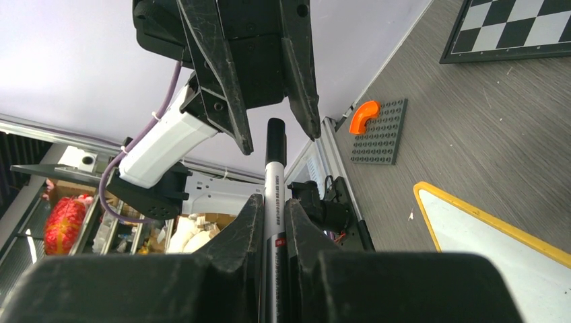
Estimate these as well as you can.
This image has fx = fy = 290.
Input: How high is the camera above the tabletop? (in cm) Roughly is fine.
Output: 39 centimeters
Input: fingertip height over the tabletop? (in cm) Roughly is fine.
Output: 33 centimeters
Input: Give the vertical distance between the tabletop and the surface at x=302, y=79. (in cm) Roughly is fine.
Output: 33 centimeters
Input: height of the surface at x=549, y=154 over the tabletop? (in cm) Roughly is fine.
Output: 0 centimeters
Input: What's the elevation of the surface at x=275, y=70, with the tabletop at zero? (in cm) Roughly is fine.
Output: 33 centimeters
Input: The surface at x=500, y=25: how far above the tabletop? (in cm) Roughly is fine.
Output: 2 centimeters
